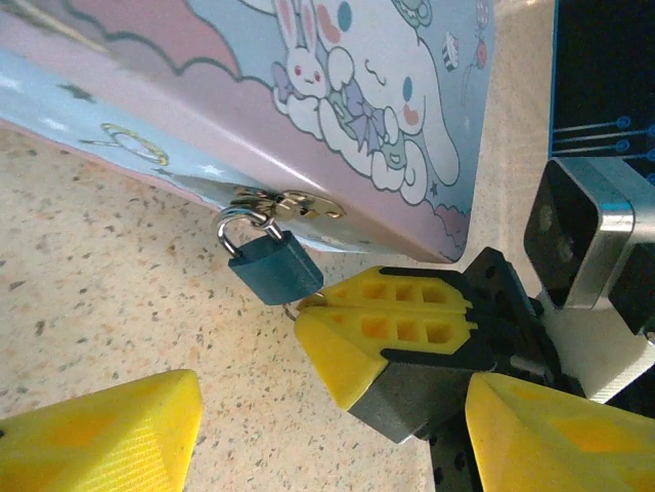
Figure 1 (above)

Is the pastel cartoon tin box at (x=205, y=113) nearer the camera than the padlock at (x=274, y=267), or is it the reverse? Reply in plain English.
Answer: The nearer one is the pastel cartoon tin box.
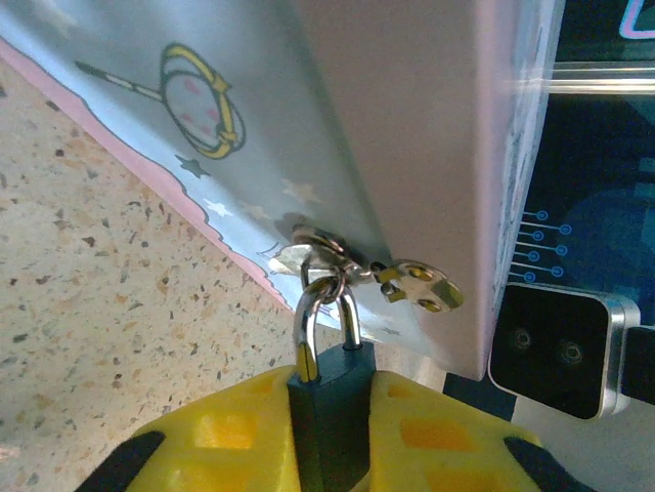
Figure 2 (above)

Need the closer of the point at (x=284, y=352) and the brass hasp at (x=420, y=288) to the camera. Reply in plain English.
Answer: Going with the brass hasp at (x=420, y=288).
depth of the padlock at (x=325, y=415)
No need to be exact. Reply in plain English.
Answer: About 8cm from the camera.
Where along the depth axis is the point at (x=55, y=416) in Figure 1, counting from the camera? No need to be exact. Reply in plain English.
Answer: It's 7cm away.
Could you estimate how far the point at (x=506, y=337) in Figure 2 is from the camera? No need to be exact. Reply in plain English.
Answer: Roughly 16cm.
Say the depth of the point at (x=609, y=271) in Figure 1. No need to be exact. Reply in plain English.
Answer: The depth is 12cm.
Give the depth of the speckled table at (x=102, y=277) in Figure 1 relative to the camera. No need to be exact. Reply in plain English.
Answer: Roughly 13cm from the viewpoint.
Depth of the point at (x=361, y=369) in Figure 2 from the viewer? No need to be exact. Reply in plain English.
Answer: Approximately 9cm.
